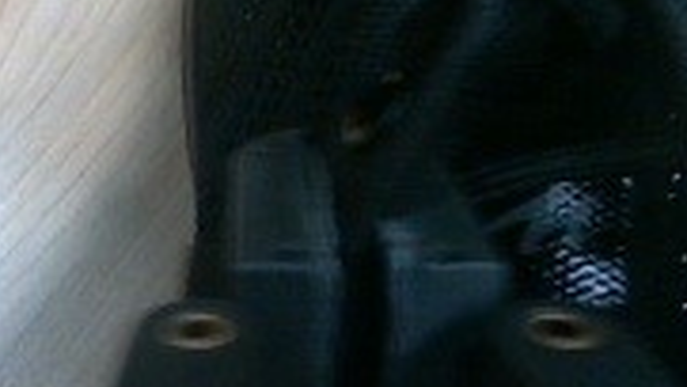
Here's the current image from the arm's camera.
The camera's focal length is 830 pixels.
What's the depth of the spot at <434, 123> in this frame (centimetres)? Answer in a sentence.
It's about 9.6 cm away.
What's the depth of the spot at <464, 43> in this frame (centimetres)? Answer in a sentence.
It's about 9.6 cm away.
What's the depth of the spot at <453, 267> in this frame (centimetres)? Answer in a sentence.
It's about 8.0 cm away.
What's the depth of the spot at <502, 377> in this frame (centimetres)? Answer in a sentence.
It's about 7.3 cm away.
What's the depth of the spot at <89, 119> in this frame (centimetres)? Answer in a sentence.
It's about 18.7 cm away.
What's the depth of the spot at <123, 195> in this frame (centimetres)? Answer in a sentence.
It's about 18.4 cm away.
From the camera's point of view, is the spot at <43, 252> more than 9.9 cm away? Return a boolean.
true
